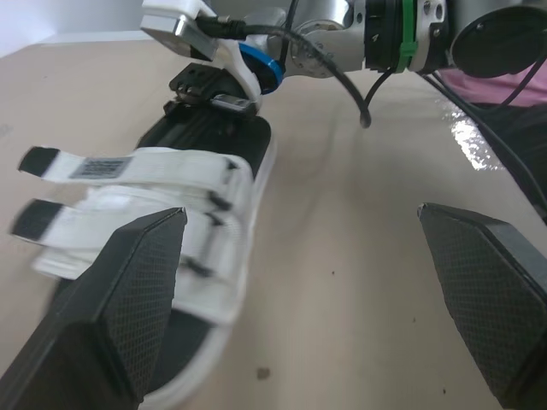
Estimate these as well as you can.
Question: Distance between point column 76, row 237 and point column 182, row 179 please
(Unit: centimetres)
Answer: Looks like 6.3 cm.

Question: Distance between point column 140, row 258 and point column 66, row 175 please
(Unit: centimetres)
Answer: Looks like 17.6 cm.

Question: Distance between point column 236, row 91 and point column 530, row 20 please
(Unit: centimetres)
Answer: Looks like 21.5 cm.

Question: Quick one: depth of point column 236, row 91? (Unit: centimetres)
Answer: Close to 25.7 cm.

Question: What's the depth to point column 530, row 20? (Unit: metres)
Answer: It's roughly 0.236 m from the lens.

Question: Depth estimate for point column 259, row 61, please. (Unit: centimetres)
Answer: About 27.2 cm from the camera.

